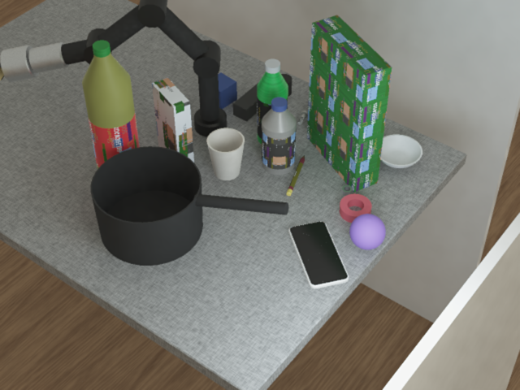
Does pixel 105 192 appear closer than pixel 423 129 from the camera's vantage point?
Yes

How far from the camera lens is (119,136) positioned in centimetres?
170.2

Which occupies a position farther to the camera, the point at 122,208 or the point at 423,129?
the point at 423,129

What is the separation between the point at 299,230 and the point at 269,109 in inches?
10.45

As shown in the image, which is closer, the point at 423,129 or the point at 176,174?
the point at 176,174

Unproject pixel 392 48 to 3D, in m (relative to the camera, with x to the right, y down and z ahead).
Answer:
(0.308, -0.342, 2.114)

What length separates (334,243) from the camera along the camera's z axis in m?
1.678

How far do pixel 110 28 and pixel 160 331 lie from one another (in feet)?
1.953

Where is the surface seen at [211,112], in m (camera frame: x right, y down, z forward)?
(-0.099, -0.170, 1.866)

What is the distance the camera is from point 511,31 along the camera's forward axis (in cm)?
188.4

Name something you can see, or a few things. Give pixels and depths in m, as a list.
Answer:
- bottle [109, 105]: 1.645 m

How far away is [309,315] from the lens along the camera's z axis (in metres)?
1.569

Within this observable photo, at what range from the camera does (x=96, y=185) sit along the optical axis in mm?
1664

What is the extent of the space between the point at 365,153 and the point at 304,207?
0.157 m

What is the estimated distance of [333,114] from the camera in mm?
1746

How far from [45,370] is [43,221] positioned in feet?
2.980

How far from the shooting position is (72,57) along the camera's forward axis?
1770 millimetres

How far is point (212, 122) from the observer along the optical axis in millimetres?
1880
